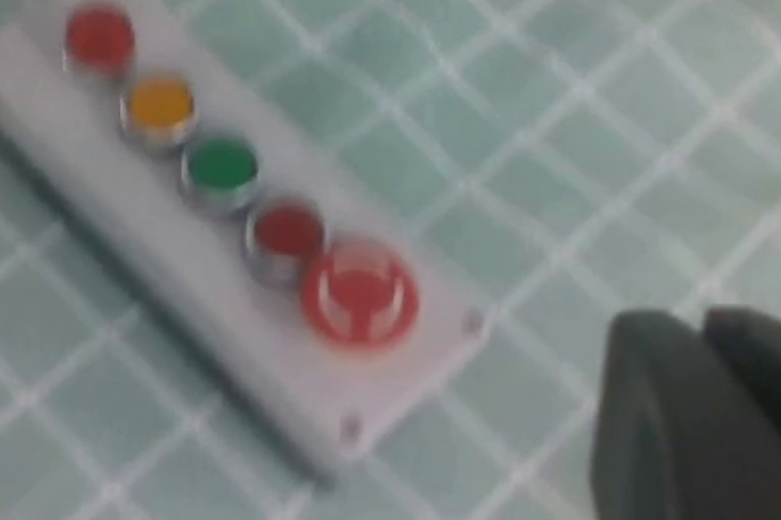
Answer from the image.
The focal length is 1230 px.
narrower than 0.05 m, the small red button at 98,35?
Yes

What's the range from the camera to the small red button at 98,35?
~0.477 m

